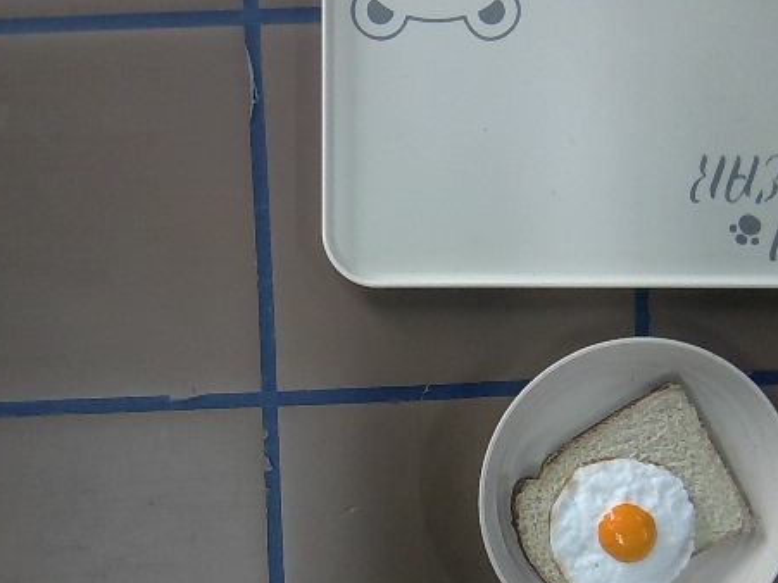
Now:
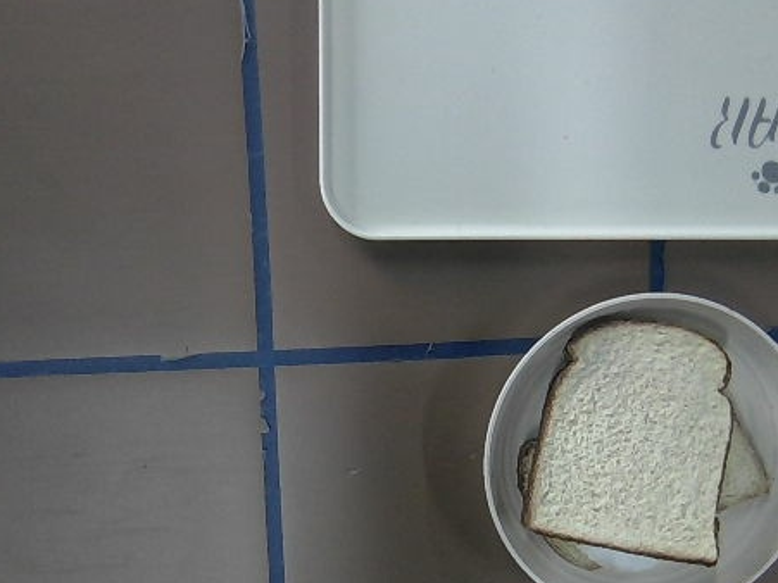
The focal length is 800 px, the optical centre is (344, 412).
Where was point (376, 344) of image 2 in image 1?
[376, 386]
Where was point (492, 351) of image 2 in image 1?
[486, 392]
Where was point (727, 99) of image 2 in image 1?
[704, 156]
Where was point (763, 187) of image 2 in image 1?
[740, 239]
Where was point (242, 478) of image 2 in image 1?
[245, 515]
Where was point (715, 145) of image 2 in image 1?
[694, 200]
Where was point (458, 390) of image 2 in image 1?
[454, 431]
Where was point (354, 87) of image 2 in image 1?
[355, 145]
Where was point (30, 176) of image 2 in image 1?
[48, 227]
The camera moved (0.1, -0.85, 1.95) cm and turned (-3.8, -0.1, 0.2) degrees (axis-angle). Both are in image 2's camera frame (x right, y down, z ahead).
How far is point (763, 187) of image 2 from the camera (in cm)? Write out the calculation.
Same point in image 1: (740, 239)
Lens distortion: small
Without the rotation = (740, 239) rotated by (3.8, 0.1, -0.2) degrees = (748, 181)
Parallax in x = 748 - 763 = -15 px
Pixels from centre = 748 - 344 = 404 px
Depth = (focal length · move right - pixels from centre · move ahead) / parallax = (800 · 0.1 - 404 · 1.95) / (-15) = (80 - 787.8) / (-15) = -707.8 / (-15) = 47.2 cm
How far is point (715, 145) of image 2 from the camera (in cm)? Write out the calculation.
Same point in image 1: (694, 200)
Lens distortion: small
Without the rotation = (694, 200) rotated by (3.8, 0.1, -0.2) degrees = (702, 141)
Parallax in x = 702 - 715 = -13 px
Pixels from centre = 702 - 344 = 358 px
Depth = (focal length · move right - pixels from centre · move ahead) / parallax = (800 · 0.1 - 358 · 1.95) / (-13) = (80 - 698.1) / (-13) = -618.1 / (-13) = 47.5 cm
